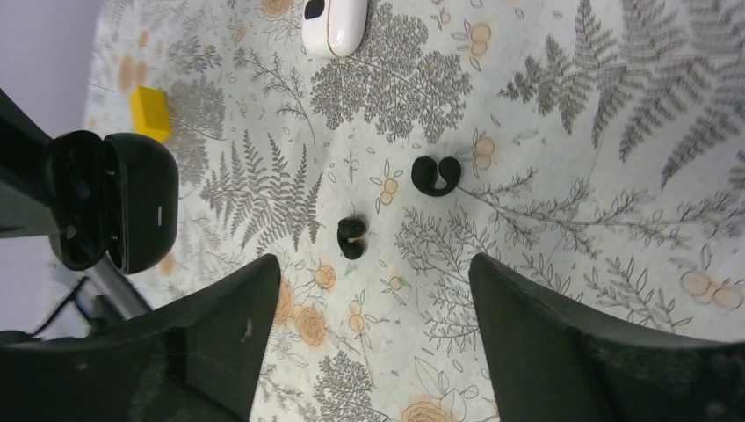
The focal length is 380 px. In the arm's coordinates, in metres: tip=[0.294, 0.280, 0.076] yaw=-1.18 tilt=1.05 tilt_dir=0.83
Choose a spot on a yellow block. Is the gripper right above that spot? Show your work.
Yellow block: pixel (149, 113)
Spot straight below the gripper: (455, 251)
Error right in the image ≈ -0.316 m
Error up in the image ≈ 0.129 m
Image right, in the arm's axes = (cos(yaw), sin(yaw)) = (cos(-1.18), sin(-1.18)) = (0.381, -0.925)
Image up, in the arm's axes = (-sin(yaw), cos(yaw)) = (0.925, 0.381)
Move = error right * image right + error up * image up = -0.316 * (0.381, -0.925) + 0.129 * (0.925, 0.381) = (-0.001, 0.341) m
New position = tip + move = (0.294, 0.280) + (-0.001, 0.341) = (0.293, 0.621) m
Length of the move = sqrt((-0.001)^2 + 0.341^2) = 0.341 m
Lined up (within 0.02 m)? 0.341 >= 0.02, so no
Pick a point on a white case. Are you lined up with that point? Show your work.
White case: pixel (334, 26)
Spot straight below the gripper: (455, 251)
Error right in the image ≈ -0.065 m
Error up in the image ≈ 0.135 m
Image right, in the arm's axes = (cos(yaw), sin(yaw)) = (cos(-1.18), sin(-1.18)) = (0.381, -0.925)
Image up, in the arm's axes = (-sin(yaw), cos(yaw)) = (0.925, 0.381)
Move = error right * image right + error up * image up = -0.065 * (0.381, -0.925) + 0.135 * (0.925, 0.381) = (0.100, 0.112) m
New position = tip + move = (0.294, 0.280) + (0.100, 0.112) = (0.394, 0.392) m
Length of the move = sqrt(0.100^2 + 0.112^2) = 0.150 m
Lined up (within 0.02 m)? 0.150 >= 0.02, so no
